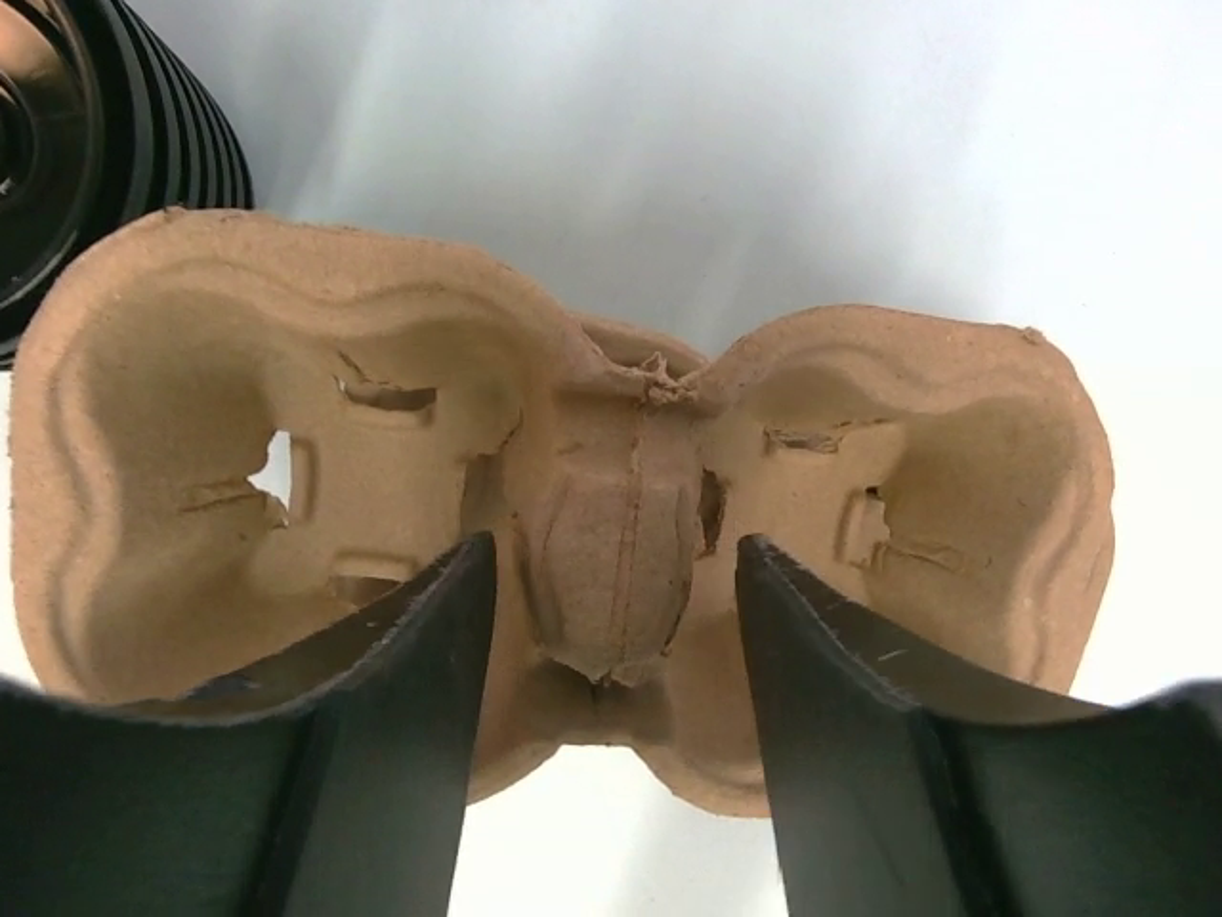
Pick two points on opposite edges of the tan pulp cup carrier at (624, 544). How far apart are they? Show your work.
True size ≈ 20.8 cm
Edges: (12, 452), (1092, 615)
Size in pixels = √((1092 - 12)² + (615 - 452)²) = 1092 px
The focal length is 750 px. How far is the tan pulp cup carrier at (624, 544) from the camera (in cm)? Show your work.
Distance = focal length × true size / size in pixels = 750 × 20.8 / 1092 = 14.3 cm
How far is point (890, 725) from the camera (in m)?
0.066
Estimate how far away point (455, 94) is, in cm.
22.0
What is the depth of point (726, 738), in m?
0.169
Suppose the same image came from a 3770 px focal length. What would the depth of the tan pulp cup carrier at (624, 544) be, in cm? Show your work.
Distance = focal length × true size / size in pixels = 3770 × 20.8 / 1092 = 71.8 cm
